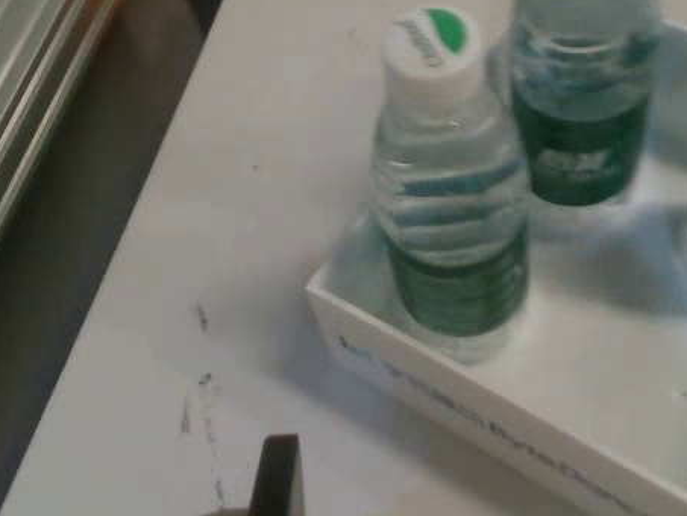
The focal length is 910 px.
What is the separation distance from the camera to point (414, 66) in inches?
11.77

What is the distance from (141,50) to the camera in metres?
0.97

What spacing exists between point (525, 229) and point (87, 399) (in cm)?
23.9

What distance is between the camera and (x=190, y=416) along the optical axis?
450 mm

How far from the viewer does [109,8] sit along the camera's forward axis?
762 millimetres

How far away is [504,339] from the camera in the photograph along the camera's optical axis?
427 millimetres

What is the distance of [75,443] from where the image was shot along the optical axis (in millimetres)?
452

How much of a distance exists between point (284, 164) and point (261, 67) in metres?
0.08

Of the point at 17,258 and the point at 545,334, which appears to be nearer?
the point at 545,334

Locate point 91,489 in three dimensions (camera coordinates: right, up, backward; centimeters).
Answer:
(-12.1, -11.2, -43.8)

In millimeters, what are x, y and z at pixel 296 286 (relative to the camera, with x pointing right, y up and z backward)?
(-25, -15, -479)

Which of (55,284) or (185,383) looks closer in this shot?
(185,383)

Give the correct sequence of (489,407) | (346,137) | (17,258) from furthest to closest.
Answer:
(17,258)
(346,137)
(489,407)

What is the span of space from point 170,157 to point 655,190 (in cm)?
26.9

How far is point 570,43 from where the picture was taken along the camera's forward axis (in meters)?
0.36

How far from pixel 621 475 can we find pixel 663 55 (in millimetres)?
218

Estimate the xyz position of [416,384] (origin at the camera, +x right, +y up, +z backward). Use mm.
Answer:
(32, -55, -398)

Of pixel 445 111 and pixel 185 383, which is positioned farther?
pixel 185 383

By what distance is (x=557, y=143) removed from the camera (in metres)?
0.40

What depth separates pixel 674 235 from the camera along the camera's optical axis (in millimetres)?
456

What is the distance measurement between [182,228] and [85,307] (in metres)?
0.41

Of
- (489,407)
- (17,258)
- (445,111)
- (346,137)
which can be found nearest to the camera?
(445,111)

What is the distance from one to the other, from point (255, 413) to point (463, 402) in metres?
0.12
